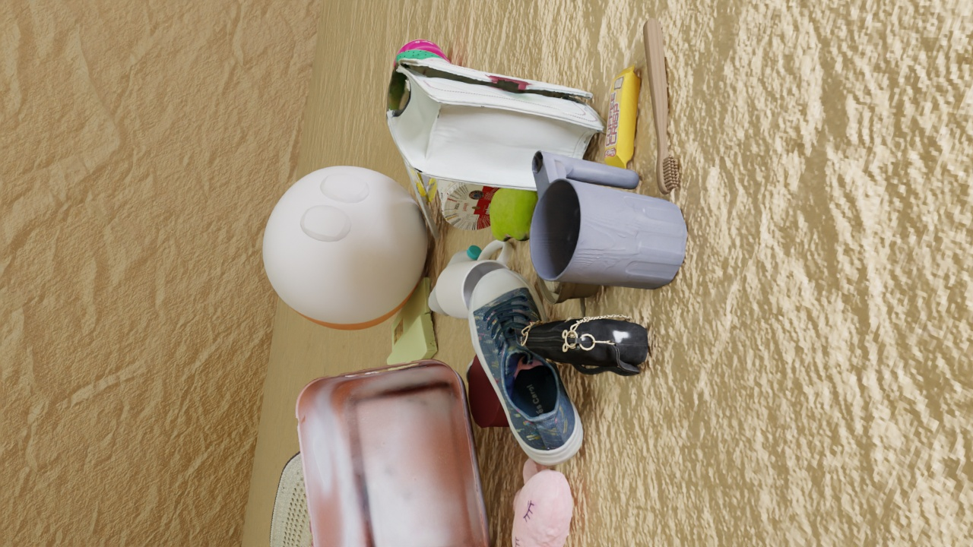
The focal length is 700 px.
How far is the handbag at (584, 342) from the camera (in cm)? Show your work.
Endpoints: (520, 341), (649, 347)
Actual span ≈ 11.5 cm
Span in the image = √((649 − 520)² + (347 − 341)²) = 129 px
Distance = focal length × actual span / span in the image = 700 × 11.5 / 129 = 62.4 cm
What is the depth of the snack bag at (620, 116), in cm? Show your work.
Endpoints: (629, 67), (618, 167)
Actual span ≈ 9.4 cm
Span in the image = √((629 − 618)² + (167 − 67)²) = 101 px
Distance = focal length × actual span / span in the image = 700 × 9.4 / 101 = 65.1 cm
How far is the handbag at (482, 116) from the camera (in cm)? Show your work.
Endpoints: (389, 110), (584, 153)
Actual span ≈ 20.2 cm
Span in the image = √((584 − 389)² + (153 − 110)²) = 200 px
Distance = focal length × actual span / span in the image = 700 × 20.2 / 200 = 70.7 cm
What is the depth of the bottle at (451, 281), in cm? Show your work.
Endpoints: (473, 245), (456, 317)
Actual span ≈ 10.3 cm
Span in the image = √((473 − 456)² + (317 − 245)²) = 74 px
Distance = focal length × actual span / span in the image = 700 × 10.3 / 74 = 97.4 cm
